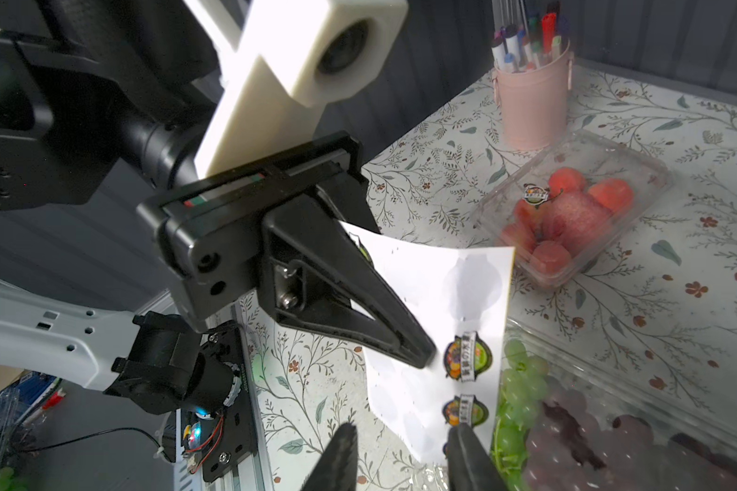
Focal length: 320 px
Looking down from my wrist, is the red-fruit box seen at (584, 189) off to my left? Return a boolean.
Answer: false
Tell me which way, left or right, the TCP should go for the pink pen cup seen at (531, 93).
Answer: It's right for the pink pen cup seen at (531, 93).
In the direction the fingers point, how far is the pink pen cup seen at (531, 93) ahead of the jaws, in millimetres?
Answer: Looks like 410 mm.
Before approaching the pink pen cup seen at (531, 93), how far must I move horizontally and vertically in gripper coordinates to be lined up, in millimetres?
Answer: The sideways and vertical offset from the gripper's axis to the pink pen cup seen at (531, 93) is 163 mm to the right and 87 mm up.
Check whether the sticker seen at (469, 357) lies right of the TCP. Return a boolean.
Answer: true
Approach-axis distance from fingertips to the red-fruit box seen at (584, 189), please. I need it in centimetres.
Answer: About 30.3 cm.
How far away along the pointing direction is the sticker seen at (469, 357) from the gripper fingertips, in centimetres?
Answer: Close to 2.2 cm.
